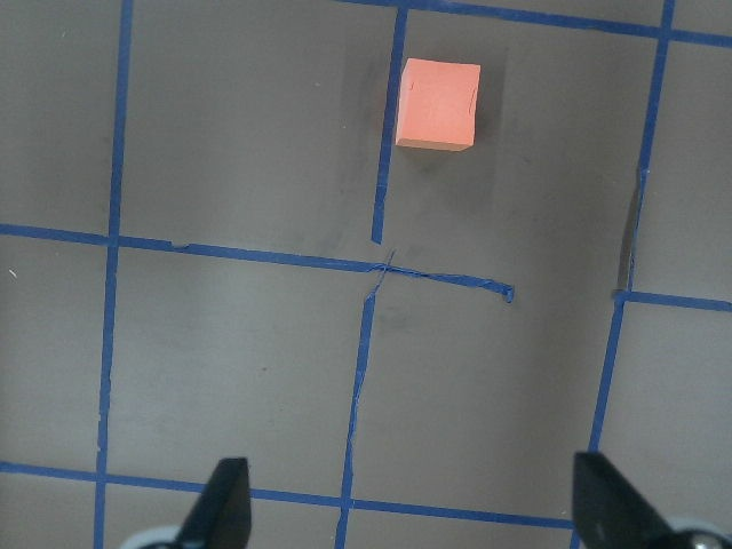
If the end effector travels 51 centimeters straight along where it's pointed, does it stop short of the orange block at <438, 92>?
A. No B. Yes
A.
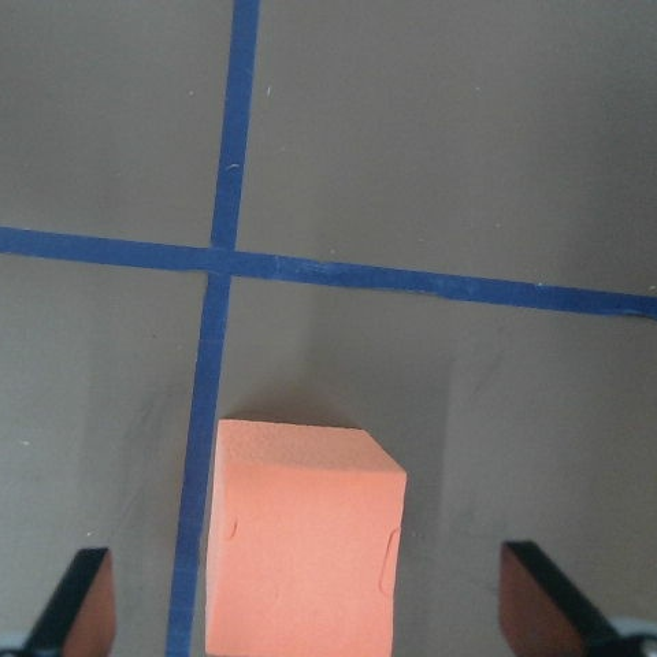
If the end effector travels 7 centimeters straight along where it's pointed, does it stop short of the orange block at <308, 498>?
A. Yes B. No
B.
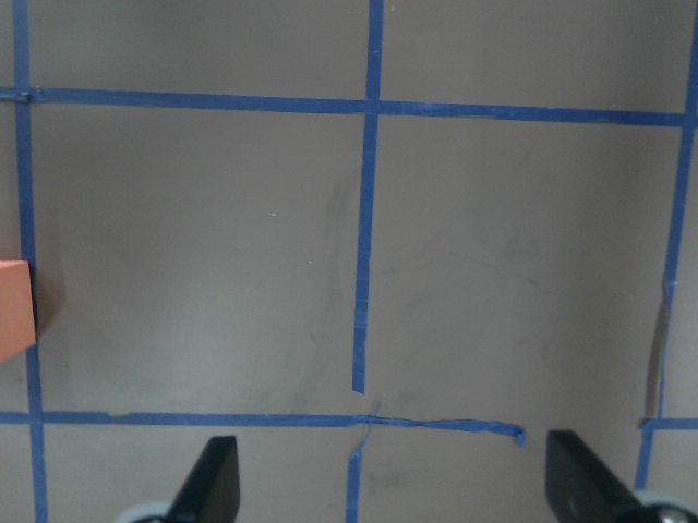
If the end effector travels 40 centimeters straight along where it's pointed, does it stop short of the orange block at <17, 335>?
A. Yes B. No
B.
